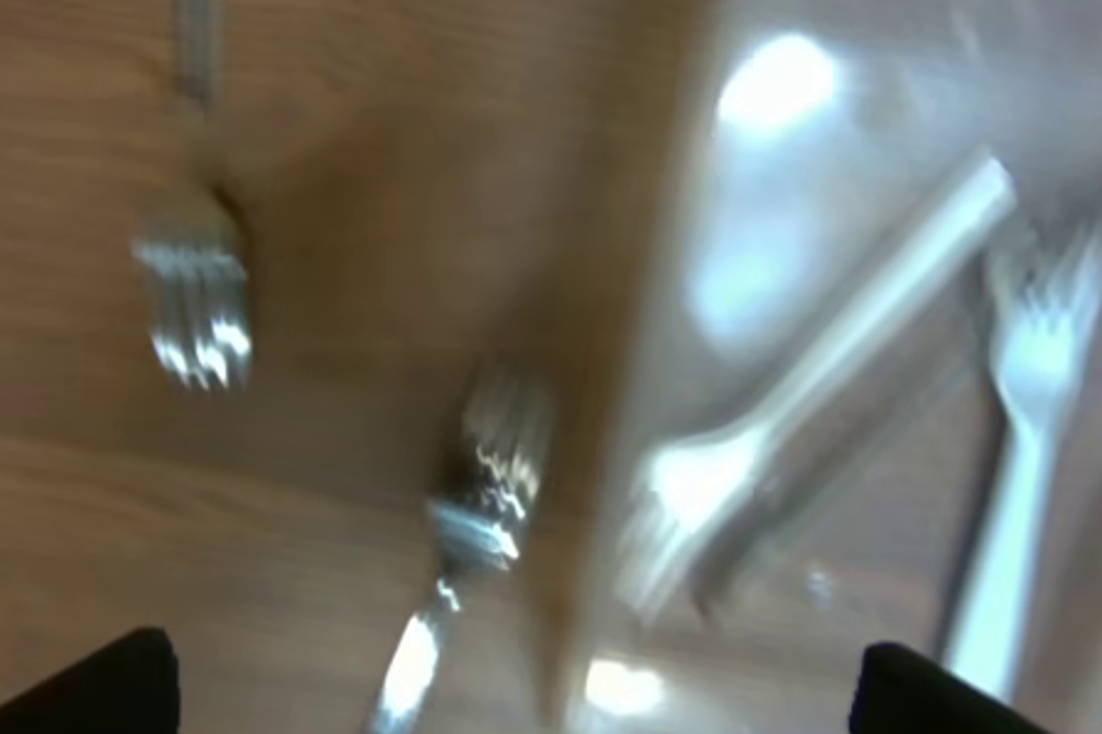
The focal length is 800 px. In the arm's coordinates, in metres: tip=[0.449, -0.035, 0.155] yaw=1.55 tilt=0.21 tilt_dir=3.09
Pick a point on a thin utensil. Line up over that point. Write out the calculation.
Thin utensil: pixel (482, 506)
Spot straight below the gripper: (515, 366)
Offset right in the image ≈ -0.010 m
Offset up in the image ≈ -0.047 m
Image right, in the arm's axes = (cos(yaw), sin(yaw)) = (cos(1.55), sin(1.55)) = (0.021, 1.000)
Image up, in the arm's axes = (-sin(yaw), cos(yaw)) = (-1.000, 0.021)
Move = offset right × image right + offset up × image up = -0.010 × (0.021, 1.000) + (-0.047) × (-1.000, 0.021) = (0.047, -0.011) m
New position = tip + move = (0.449, -0.035) + (0.047, -0.011) = (0.496, -0.046) m
Distance to move = √(0.047² + (-0.011)²) = 0.048 m
Lined up before the move (within 0.02 m)? 0.048 ≥ 0.02, so no
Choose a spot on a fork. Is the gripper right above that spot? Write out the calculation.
Fork: pixel (1049, 276)
Spot straight below the gripper: (515, 366)
Offset right in the image ≈ 0.163 m
Offset up in the image ≈ 0.030 m
Image right, in the arm's axes = (cos(yaw), sin(yaw)) = (cos(1.55), sin(1.55)) = (0.021, 1.000)
Image up, in the arm's axes = (-sin(yaw), cos(yaw)) = (-1.000, 0.021)
Move = offset right × image right + offset up × image up = 0.163 × (0.021, 1.000) + 0.030 × (-1.000, 0.021) = (-0.027, 0.164) m
New position = tip + move = (0.449, -0.035) + (-0.027, 0.164) = (0.422, 0.129) m
Distance to move = √((-0.027)² + 0.164²) = 0.166 m
Lined up (within 0.02 m)? 0.166 ≥ 0.02, so no
